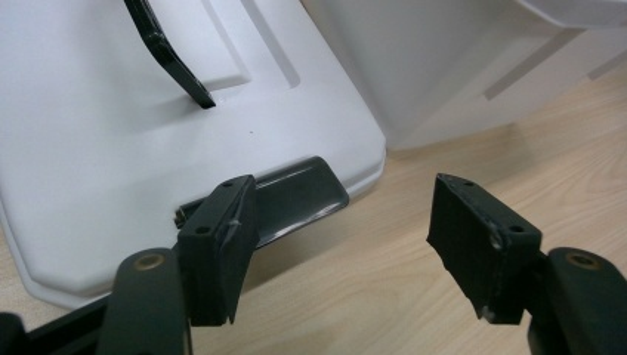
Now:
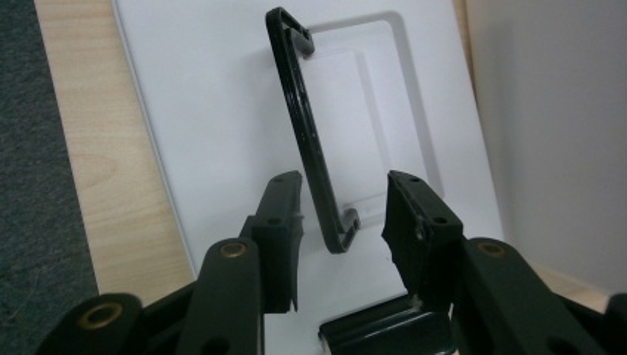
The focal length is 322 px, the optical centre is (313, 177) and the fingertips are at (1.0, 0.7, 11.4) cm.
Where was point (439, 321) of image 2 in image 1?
[324, 173]
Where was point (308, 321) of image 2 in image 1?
[162, 204]
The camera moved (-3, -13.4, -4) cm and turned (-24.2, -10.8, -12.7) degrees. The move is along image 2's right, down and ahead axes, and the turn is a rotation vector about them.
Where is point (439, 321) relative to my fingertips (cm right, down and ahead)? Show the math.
In image 1: (324, 173)
Lens distortion: small
Corrected for the turn = (324, 173) rotated by (24.2, 10.8, 12.7) degrees = (408, 37)
Parallax in y = 37 - 321 = -284 px
Pixels from centre = 37 - 177 = -140 px
Depth = (focal length * move down - pixels from centre * move ahead) / parallax = (322 * (-13.4) - (-140) * (-4)) / (-284) = (-4314.8 - 560) / (-284) = -4874.8 / (-284) = 17.2 cm
Right of the camera = (x - centre x) * depth / focal length = (439 - 313) * 17.2 / 322 = 6.7 cm
Down from the camera = (y - centre y) * depth / focal length = (321 - 177) * 17.2 / 322 = 7.7 cm
From the fingertips = (right, down, depth) - fingertips = (6.7, 7.7, 17.2) - (1.0, 0.7, 11.4) = (5.7, 7.0, 5.8) cm
Between the fingers? no
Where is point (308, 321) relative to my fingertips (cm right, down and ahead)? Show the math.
In image 1: (162, 204)
Lens distortion: small
Corrected for the turn = (162, 204) rotated by (24.2, 10.8, 12.7) degrees = (236, 39)
Parallax in y = 39 - 321 = -282 px
Pixels from centre = 39 - 177 = -138 px
Depth = (focal length * move down - pixels from centre * move ahead) / parallax = (322 * (-13.4) - (-138) * (-4)) / (-282) = (-4314.8 - 552) / (-282) = -4866.8 / (-282) = 17.3 cm
Right of the camera = (x - centre x) * depth / focal length = (308 - 313) * 17.3 / 322 = -0.3 cm
Down from the camera = (y - centre y) * depth / focal length = (321 - 177) * 17.3 / 322 = 7.7 cm
From the fingertips = (right, down, depth) - fingertips = (-0.3, 7.7, 17.3) - (1.0, 0.7, 11.4) = (-1.3, 7.0, 5.9) cm
Between the fingers? no
